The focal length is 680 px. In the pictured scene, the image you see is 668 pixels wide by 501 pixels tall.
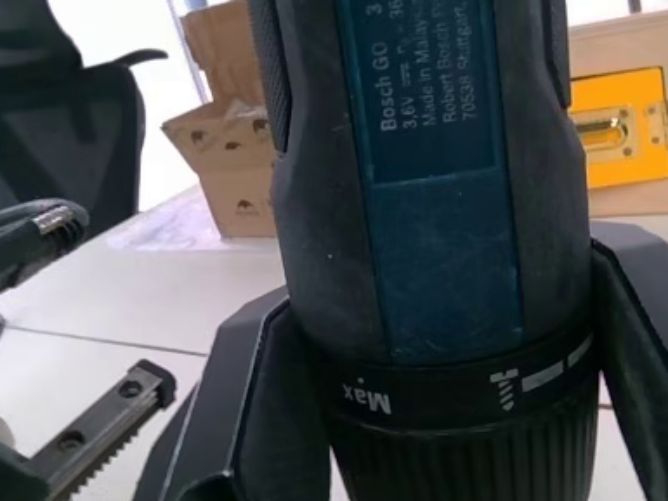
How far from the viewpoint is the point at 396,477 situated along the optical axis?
0.272 ft

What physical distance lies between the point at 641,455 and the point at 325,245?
0.131ft

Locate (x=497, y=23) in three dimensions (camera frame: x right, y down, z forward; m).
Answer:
(0.015, -0.022, 0.063)

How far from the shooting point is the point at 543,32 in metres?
0.07

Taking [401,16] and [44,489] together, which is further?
[44,489]

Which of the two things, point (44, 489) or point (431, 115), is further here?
point (44, 489)

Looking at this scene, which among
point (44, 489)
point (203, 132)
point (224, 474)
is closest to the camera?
point (224, 474)

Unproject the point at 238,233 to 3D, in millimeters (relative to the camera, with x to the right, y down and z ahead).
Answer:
(-79, -14, 577)

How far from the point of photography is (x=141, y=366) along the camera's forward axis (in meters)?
0.17

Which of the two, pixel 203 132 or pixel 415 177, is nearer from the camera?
pixel 415 177

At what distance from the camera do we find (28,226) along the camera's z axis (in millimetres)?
140

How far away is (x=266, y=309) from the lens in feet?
0.28

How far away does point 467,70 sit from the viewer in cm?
6.4

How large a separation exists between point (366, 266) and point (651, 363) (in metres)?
0.03

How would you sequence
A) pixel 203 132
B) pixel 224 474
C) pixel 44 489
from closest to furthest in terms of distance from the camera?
1. pixel 224 474
2. pixel 44 489
3. pixel 203 132

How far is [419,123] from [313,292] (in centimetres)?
2.3

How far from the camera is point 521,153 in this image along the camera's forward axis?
2.61 inches

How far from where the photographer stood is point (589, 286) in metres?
0.08

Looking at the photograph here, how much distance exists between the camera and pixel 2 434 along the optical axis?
0.14m

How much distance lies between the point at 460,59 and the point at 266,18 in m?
0.02

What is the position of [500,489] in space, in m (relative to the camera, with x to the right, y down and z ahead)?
(0.021, 0.030, 0.082)
